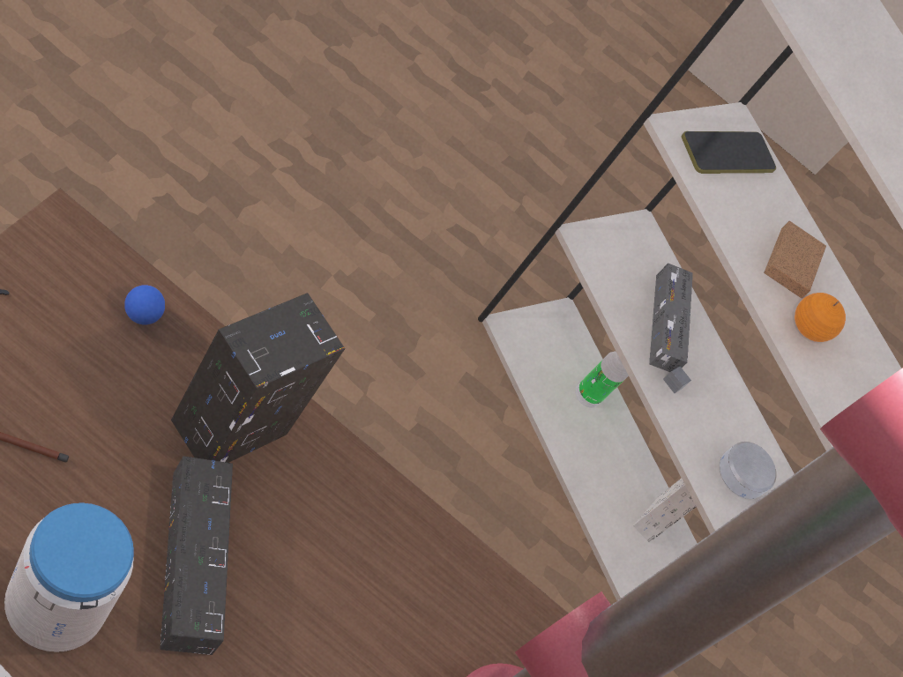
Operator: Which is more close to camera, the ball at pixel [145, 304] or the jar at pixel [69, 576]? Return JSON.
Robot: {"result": "jar"}
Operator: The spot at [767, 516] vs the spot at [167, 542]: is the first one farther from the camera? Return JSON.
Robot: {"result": false}
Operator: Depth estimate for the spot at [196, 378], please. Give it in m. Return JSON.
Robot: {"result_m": 1.32}
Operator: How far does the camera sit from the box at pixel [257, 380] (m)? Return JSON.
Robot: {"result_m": 1.24}
